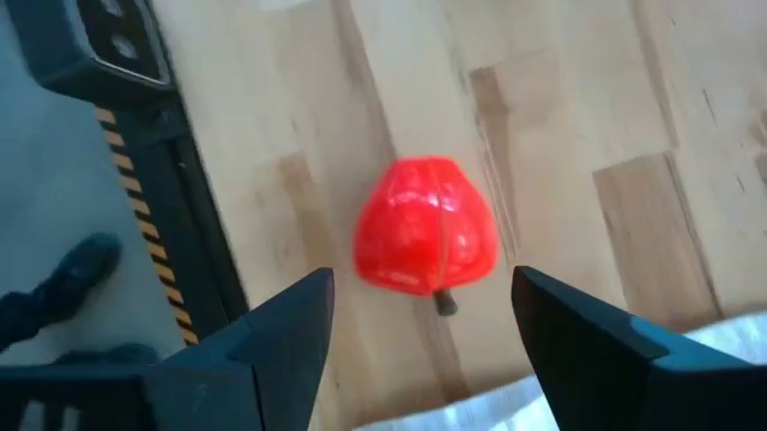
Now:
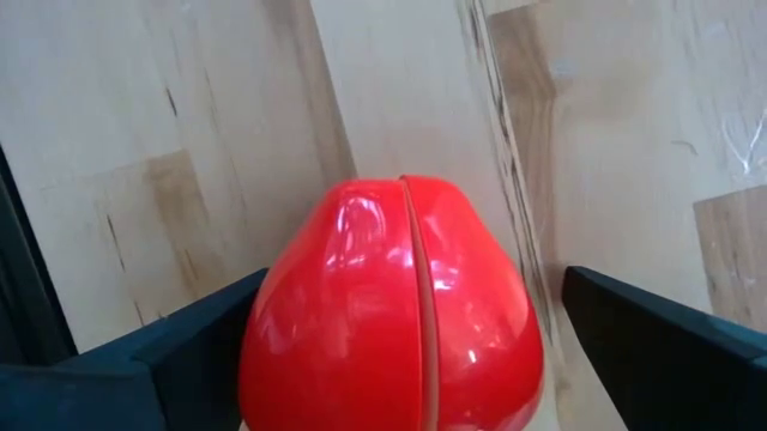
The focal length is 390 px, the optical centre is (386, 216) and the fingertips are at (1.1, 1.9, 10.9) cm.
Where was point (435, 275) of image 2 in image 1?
[447, 204]
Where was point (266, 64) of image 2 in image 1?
[347, 103]
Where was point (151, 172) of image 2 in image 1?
[281, 164]
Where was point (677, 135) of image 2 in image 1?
[579, 133]
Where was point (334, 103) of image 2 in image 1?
[385, 121]
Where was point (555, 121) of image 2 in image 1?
[509, 126]
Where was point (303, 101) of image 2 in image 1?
[368, 121]
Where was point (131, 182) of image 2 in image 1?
[269, 170]
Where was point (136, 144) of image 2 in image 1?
[271, 150]
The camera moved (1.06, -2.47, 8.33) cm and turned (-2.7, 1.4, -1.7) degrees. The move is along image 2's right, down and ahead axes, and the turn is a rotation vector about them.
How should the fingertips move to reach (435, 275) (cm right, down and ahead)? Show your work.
Match in image 1: (447, 204)
Lens distortion: small
With the camera's turn undone = (447, 204) rotated by (2.7, -1.4, 1.7) degrees = (438, 187)
Parallax in y = 187 − 275 = -88 px
Pixels from centre = 187 − 216 = -29 px
Depth = (focal length × move down − pixels from centre × move ahead) / parallax = (390 × (-2.47) − (-29) × 8.33) / (-88) = (-963.3 − (-241.57)) / (-88) = -721.73 / (-88) = 8.2 cm
Right of the camera = (x − centre x) × depth / focal length = (435 − 386) × 8.2 / 390 = 1.0 cm
Down from the camera = (y − centre y) × depth / focal length = (275 − 216) × 8.2 / 390 = 1.2 cm
Offset = (right, down, depth) − fingertips = (1.0, 1.2, 8.2) − (1.1, 1.9, 10.9) = (-0.1, -0.7, -2.7) cm
Between the fingers? maybe
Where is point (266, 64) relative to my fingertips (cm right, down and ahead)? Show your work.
Match in image 1: (347, 103)
Lens distortion: small
With the camera's turn undone = (347, 103) rotated by (2.7, -1.4, 1.7) degrees = (340, 81)
Parallax in x = 340 − 266 = 74 px
Pixels from centre = 340 − 386 = -46 px
Depth = (focal length × move right − pixels from centre × move ahead) / parallax = (390 × 1.06 − (-46) × 8.33) / 74 = (413.4 − (-383.18)) / 74 = 796.58 / 74 = 10.8 cm
Right of the camera = (x − centre x) × depth / focal length = (266 − 386) × 10.8 / 390 = -3.3 cm
Down from the camera = (y − centre y) × depth / focal length = (64 − 216) × 10.8 / 390 = -4.2 cm
Offset = (right, down, depth) − fingertips = (-3.3, -4.2, 10.8) − (1.1, 1.9, 10.9) = (-4.4, -6.1, -0.1) cm
Between the fingers? no
